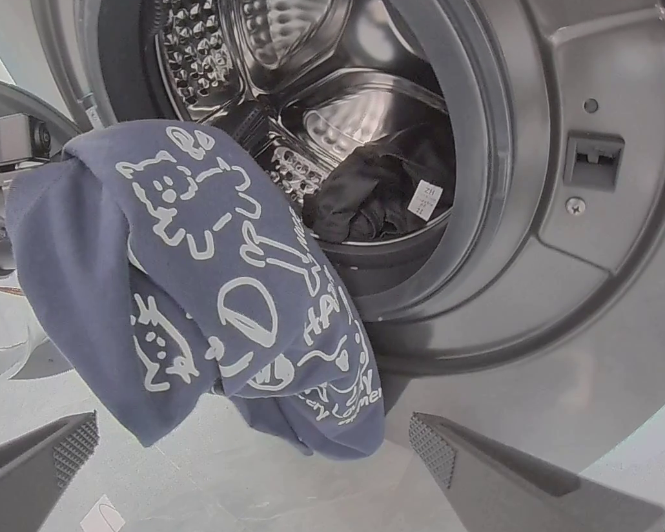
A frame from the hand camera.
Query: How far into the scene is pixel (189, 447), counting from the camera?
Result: 20.8 inches
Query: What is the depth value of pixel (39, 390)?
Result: 26.6 inches
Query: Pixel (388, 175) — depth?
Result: 12.3 inches
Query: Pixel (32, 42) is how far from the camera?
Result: 7.9 inches
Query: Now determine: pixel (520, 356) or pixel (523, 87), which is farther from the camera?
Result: Pixel (520, 356)
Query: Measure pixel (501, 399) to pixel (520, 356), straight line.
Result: 2.4 inches
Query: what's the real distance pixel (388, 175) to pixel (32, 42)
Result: 15.1 inches
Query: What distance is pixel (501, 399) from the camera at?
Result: 9.7 inches
